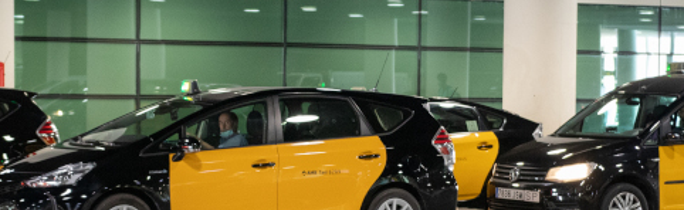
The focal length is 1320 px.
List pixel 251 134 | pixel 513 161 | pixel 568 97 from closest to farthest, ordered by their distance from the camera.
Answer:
1. pixel 251 134
2. pixel 513 161
3. pixel 568 97

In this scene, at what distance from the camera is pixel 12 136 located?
43.8ft

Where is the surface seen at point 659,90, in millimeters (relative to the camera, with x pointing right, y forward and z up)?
(3298, 13697, 155)

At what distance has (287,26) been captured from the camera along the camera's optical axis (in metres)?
26.2

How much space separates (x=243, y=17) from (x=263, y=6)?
46 centimetres

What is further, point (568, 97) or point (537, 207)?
point (568, 97)

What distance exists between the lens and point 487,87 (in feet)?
92.0

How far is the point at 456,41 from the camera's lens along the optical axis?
27.6 metres

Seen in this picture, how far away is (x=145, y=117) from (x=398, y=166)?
2233 mm

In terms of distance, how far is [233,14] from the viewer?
25734 millimetres

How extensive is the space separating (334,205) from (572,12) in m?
9.13

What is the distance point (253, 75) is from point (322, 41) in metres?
1.62

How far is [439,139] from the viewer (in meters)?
11.9

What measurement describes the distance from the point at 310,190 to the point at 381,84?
16121mm

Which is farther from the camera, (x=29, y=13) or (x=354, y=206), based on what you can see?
(x=29, y=13)

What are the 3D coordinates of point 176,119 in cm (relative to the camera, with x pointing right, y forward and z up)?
(-138, 1106, -13)

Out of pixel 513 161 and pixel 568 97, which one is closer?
pixel 513 161

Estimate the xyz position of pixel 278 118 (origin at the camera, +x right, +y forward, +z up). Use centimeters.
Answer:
(-54, 1127, -12)

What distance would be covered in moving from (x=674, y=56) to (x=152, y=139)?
20950 mm

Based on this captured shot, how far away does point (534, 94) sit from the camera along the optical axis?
19.5 m

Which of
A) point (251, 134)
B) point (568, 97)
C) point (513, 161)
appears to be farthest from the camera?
point (568, 97)

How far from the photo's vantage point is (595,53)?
28973mm

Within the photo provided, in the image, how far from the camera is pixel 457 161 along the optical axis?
14071mm
